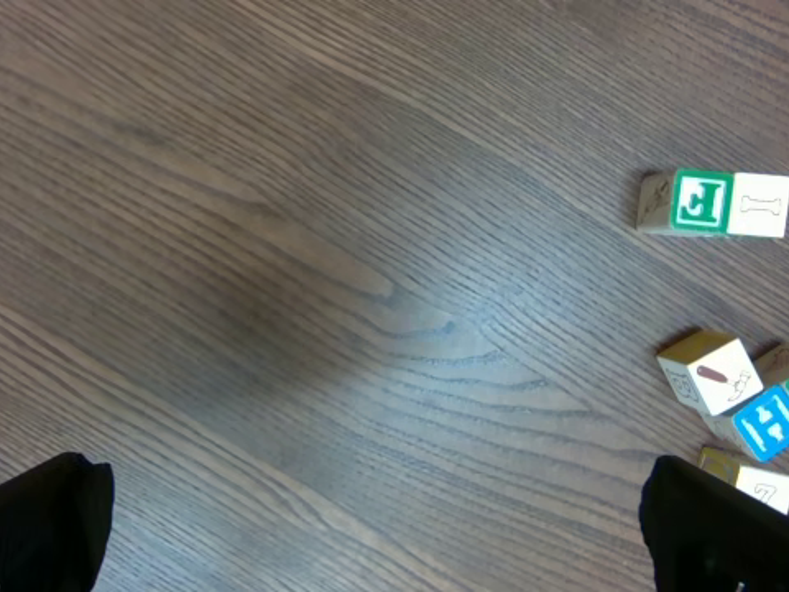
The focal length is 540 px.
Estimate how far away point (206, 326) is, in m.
0.295
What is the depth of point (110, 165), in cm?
28.9
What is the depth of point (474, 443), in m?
0.302
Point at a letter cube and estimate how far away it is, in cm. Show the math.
Pixel: (707, 367)
Opposite edges: (691, 335), (729, 408)
Span in the image = √((729 - 691)² + (408 - 335)²) = 82 px
Real span ≈ 4.2 cm
Depth = focal length × real span / span in the image = 540 × 4.2 / 82 = 27.7 cm
